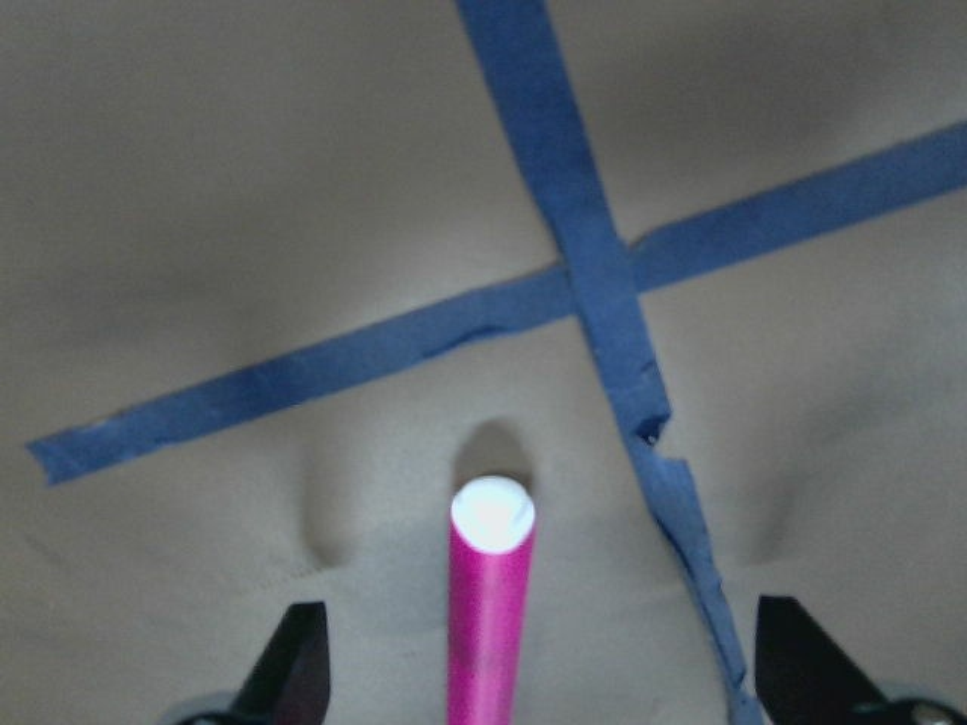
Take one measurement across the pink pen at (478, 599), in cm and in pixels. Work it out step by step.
Physical size ≈ 1.6 cm
Endpoints: (449, 599), (524, 601)
Size in pixels = √((524 - 449)² + (601 - 599)²) = 75 px
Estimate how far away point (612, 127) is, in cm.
9.4
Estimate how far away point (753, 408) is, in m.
0.124
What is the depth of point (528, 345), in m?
0.114
